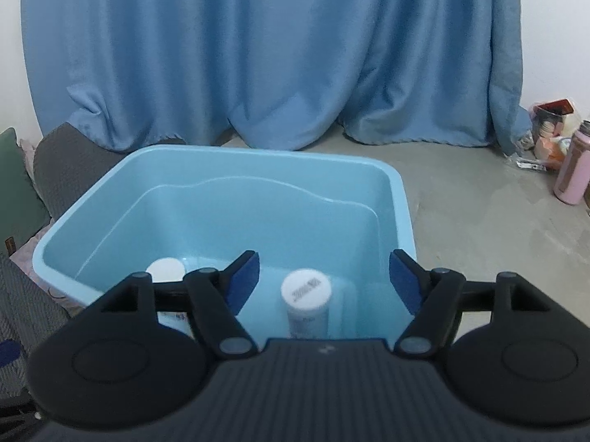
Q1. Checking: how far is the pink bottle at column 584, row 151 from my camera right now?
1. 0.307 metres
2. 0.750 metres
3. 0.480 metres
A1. 3. 0.480 metres

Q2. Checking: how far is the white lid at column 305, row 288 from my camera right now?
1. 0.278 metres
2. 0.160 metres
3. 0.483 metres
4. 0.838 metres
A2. 1. 0.278 metres

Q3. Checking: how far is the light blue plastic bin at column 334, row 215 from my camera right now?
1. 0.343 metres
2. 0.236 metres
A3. 1. 0.343 metres

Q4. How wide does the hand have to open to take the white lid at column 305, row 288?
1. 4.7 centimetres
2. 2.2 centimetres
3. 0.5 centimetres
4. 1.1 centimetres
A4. 1. 4.7 centimetres

